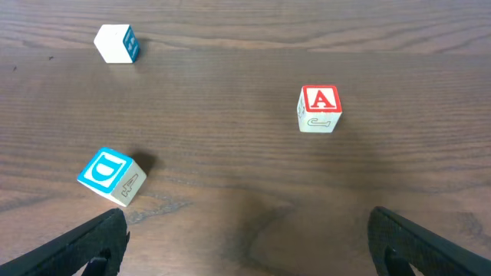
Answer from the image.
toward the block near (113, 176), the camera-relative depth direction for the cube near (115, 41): closer
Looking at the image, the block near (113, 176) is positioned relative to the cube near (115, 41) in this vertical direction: down.
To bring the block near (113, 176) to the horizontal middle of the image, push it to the right.
